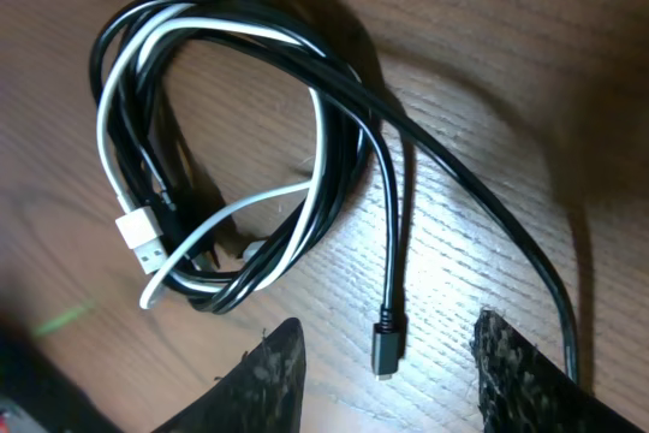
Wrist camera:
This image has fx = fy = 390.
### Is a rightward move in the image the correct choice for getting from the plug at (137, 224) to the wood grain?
Yes.

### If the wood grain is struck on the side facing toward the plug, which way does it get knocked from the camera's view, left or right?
Right.

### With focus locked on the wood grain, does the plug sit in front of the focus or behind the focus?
Behind the focus.

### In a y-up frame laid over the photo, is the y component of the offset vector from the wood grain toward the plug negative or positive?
Negative.

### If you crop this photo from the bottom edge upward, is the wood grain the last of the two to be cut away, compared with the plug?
Yes.

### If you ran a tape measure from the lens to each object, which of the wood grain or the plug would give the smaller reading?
The wood grain.

